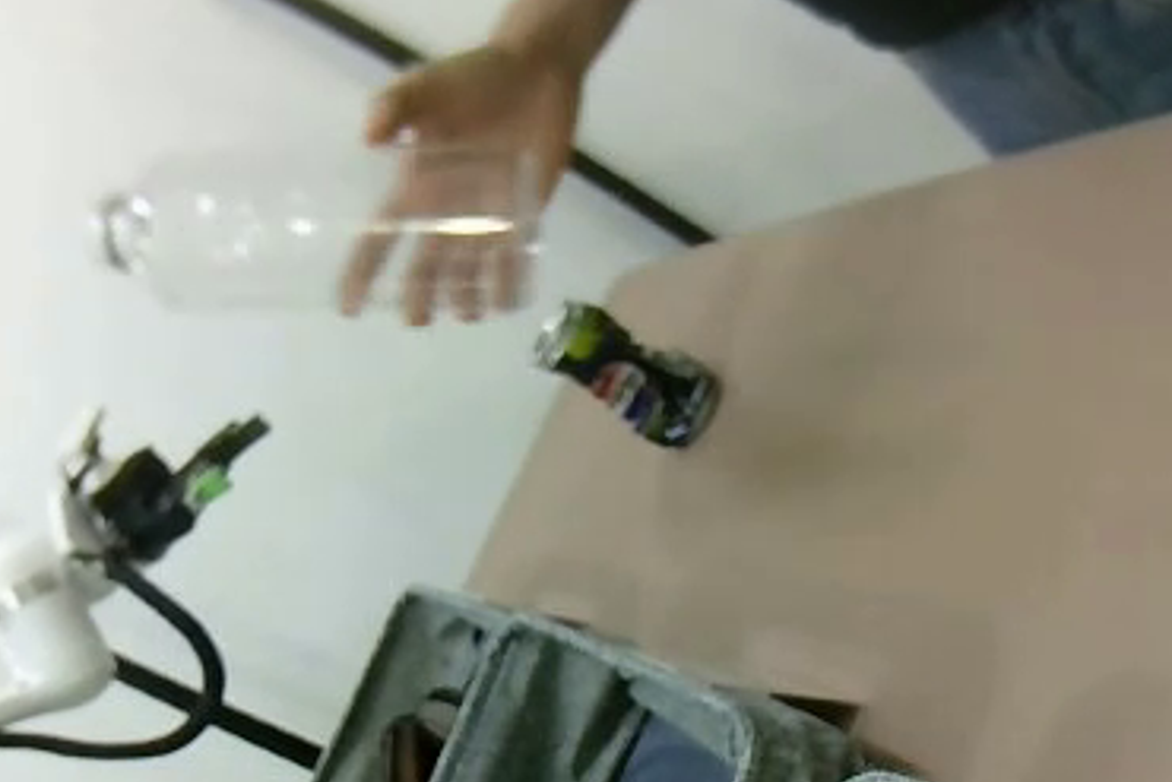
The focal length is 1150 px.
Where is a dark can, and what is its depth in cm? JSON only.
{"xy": [631, 381], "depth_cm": 80.4}
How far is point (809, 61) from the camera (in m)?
1.548
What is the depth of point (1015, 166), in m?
0.584
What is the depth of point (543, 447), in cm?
113.3
